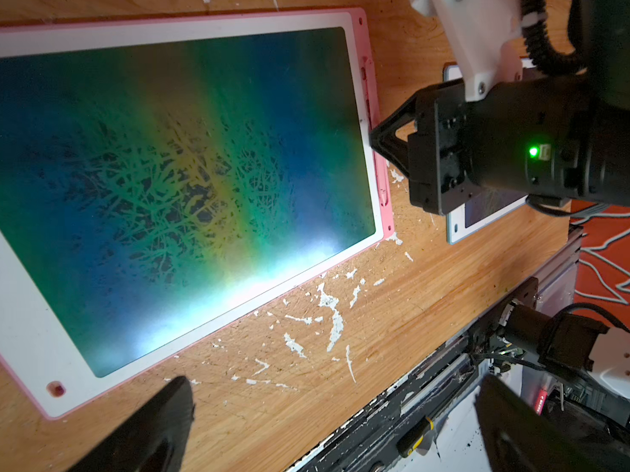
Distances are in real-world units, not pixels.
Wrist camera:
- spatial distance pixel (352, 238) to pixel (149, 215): 16.2 centimeters
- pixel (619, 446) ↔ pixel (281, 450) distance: 77.4 centimeters
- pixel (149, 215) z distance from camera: 18.6 centimeters
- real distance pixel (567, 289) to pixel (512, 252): 30.1 centimeters
